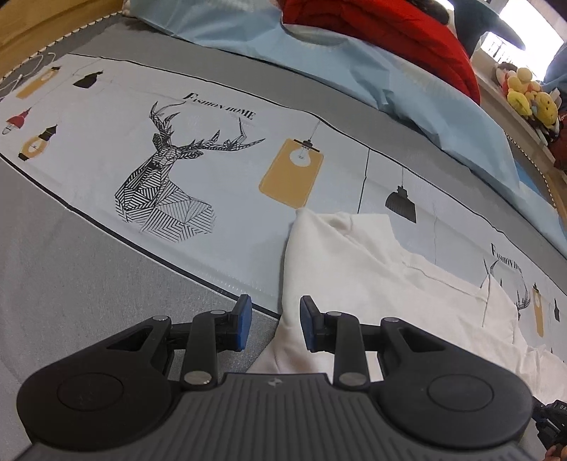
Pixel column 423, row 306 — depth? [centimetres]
Pixel column 423, row 306 sits 28.3 cm from the camera.

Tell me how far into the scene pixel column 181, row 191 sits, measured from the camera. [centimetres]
Pixel column 181, row 191 appears at a camera distance of 28.4 cm.

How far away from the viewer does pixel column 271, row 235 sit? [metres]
Relative to the camera, pixel column 271, row 235 sits at a depth of 0.283 m.

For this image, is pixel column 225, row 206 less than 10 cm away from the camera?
no

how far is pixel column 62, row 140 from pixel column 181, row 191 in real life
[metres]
Going straight from pixel column 181, row 191 to pixel column 62, row 140 covers 0.229 m.

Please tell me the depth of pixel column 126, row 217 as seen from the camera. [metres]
The distance from the camera to pixel column 126, row 217 is 0.251 m.

